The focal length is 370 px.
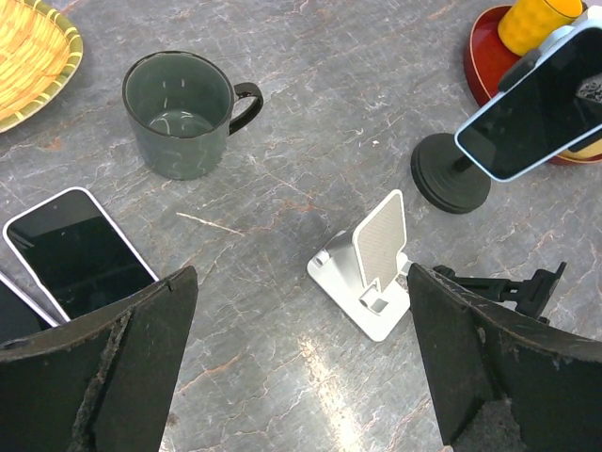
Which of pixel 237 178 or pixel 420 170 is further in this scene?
pixel 420 170

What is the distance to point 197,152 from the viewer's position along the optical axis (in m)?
0.326

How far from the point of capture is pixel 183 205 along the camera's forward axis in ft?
1.208

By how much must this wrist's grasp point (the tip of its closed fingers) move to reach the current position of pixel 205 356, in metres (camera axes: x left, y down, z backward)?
(0.088, 0.096, -0.179)

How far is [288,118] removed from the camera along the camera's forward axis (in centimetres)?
43.9

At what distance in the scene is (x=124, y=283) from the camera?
31.8 cm

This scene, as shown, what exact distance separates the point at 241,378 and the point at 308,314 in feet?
0.285

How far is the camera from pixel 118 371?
8.7 centimetres

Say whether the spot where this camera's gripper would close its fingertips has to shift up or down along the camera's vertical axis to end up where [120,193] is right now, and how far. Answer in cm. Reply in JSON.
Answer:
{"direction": "up", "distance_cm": 5.2}

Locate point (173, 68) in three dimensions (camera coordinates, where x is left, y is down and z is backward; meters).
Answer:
(0.119, -0.143, -0.328)

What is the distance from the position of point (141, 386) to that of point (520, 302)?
0.303m

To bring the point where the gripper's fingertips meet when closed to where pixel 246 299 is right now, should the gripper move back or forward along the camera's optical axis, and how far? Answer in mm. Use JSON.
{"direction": "forward", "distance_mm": 206}

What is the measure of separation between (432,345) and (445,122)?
461 mm

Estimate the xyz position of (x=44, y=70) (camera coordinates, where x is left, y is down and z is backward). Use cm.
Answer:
(25.5, -15.3, -35.5)

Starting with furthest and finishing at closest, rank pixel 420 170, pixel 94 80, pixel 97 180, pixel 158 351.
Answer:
pixel 420 170 → pixel 94 80 → pixel 97 180 → pixel 158 351

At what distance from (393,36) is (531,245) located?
35.5 centimetres

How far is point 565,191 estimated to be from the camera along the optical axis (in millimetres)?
537

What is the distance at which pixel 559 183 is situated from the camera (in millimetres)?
540

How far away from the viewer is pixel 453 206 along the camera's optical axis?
45.2cm

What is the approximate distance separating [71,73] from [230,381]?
0.322 m

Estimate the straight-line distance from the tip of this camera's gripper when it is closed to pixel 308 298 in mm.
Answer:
230

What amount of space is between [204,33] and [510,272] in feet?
1.574

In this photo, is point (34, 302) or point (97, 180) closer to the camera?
point (34, 302)

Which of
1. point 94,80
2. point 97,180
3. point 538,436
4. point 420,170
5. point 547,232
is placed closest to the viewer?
point 538,436

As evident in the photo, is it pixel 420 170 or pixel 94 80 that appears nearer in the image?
pixel 94 80

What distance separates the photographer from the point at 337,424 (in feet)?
1.118

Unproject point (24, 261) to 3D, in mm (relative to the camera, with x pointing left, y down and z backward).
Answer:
(234, 28, -303)
